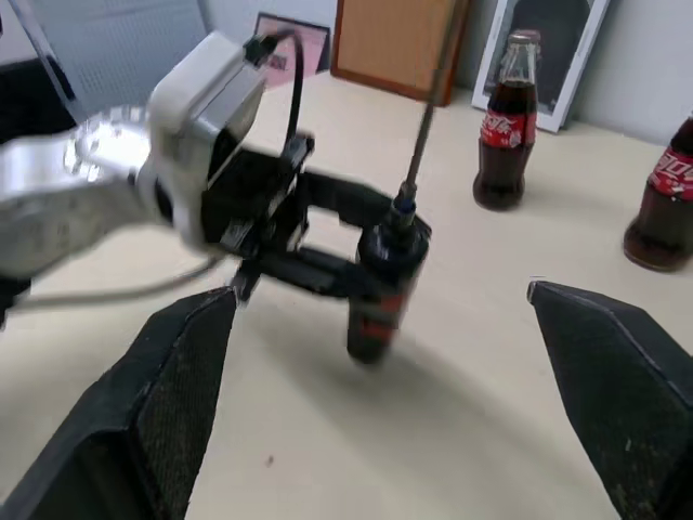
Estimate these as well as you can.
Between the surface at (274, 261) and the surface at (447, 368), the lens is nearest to the surface at (274, 261).
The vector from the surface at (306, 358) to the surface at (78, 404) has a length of 27.8 centimeters.
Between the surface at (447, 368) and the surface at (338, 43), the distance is 68.9 centimeters.
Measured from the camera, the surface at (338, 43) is 79.7 centimeters away.
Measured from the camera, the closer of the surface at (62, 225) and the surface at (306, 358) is the surface at (62, 225).
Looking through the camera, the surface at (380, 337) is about 26.6 centimeters away.
